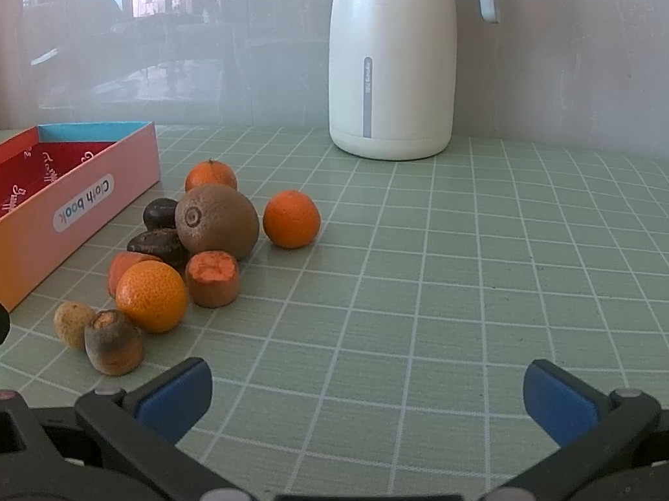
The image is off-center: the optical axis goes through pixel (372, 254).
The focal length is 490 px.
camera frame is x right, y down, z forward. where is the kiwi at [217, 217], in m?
(-0.089, -0.019, 0.271)
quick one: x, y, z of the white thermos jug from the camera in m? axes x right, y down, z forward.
(0.020, -0.209, 0.403)
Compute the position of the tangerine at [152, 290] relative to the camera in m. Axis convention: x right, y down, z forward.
(-0.110, 0.020, 0.227)
